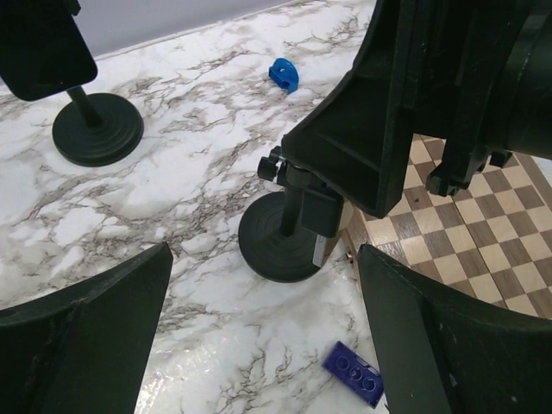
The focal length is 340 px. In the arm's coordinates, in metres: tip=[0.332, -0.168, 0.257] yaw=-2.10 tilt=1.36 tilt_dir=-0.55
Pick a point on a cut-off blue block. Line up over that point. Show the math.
Cut-off blue block: pixel (343, 364)
Going straight down, the gripper lands at: (255, 331)
Offset right in the image ≈ 0.091 m
Offset up in the image ≈ -0.033 m
Image right, in the arm's axes = (cos(yaw), sin(yaw)) = (cos(-2.10), sin(-2.10)) = (-0.505, -0.863)
Image up, in the arm's axes = (-sin(yaw), cos(yaw)) = (0.863, -0.505)
Move = offset right × image right + offset up × image up = 0.091 × (-0.505, -0.863) + (-0.033) × (0.863, -0.505) = (-0.074, -0.062) m
Target = tip + move = (0.332, -0.168) + (-0.074, -0.062) = (0.258, -0.230) m
Length of the move = √((-0.074)² + (-0.062)²) = 0.097 m
Lined up before moving (within 0.02 m)? 0.097 ≥ 0.02, so no
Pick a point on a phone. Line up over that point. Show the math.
Phone: pixel (47, 59)
Going straight down, the gripper lands at: (255, 331)
Offset right in the image ≈ -0.182 m
Offset up in the image ≈ 0.189 m
Image right, in the arm's axes = (cos(yaw), sin(yaw)) = (cos(-2.10), sin(-2.10)) = (-0.505, -0.863)
Image up, in the arm's axes = (-sin(yaw), cos(yaw)) = (0.863, -0.505)
Move = offset right × image right + offset up × image up = -0.182 × (-0.505, -0.863) + 0.189 × (0.863, -0.505) = (0.255, 0.062) m
Target = tip + move = (0.332, -0.168) + (0.255, 0.062) = (0.587, -0.106) m
Length of the move = √(0.255² + 0.062²) = 0.262 m
Lined up before moving (within 0.02 m)? 0.262 ≥ 0.02, so no
